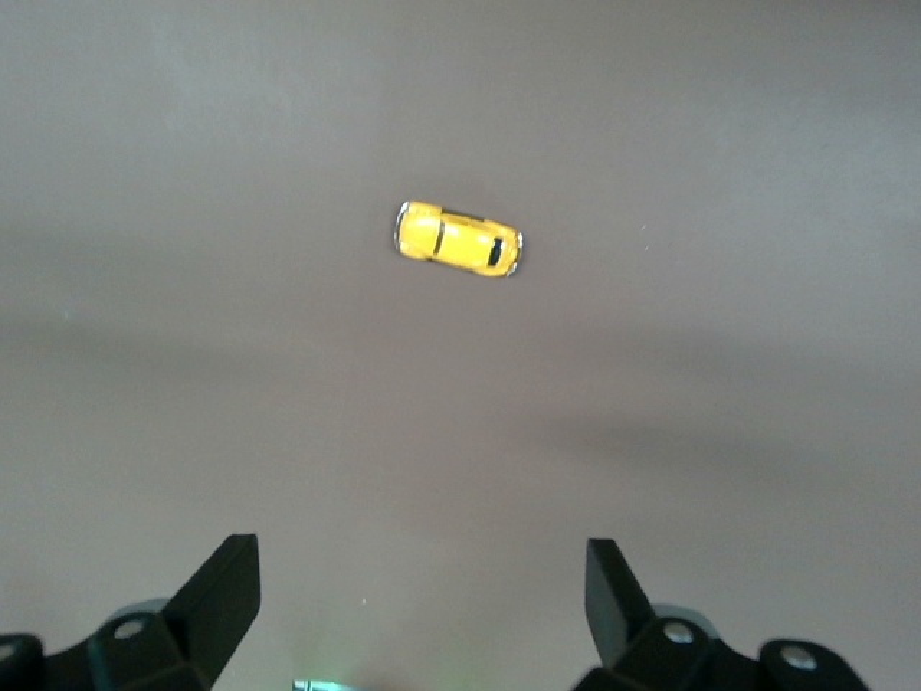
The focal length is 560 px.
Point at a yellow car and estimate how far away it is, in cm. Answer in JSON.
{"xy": [433, 233], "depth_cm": 47.7}
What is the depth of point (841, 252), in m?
0.497
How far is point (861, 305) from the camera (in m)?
0.510
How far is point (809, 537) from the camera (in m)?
0.577
